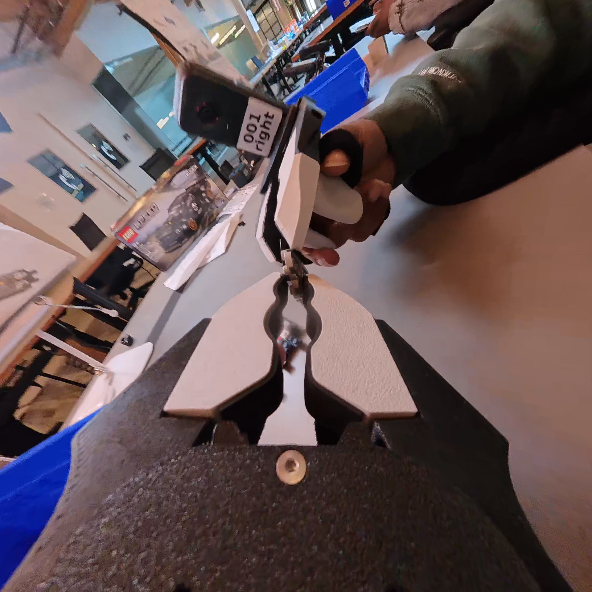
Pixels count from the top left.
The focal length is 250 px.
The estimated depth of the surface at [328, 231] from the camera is 8 in.
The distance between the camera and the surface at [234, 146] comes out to 9 in.
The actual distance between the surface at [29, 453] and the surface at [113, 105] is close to 275 in.
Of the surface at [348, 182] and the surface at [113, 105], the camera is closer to the surface at [348, 182].
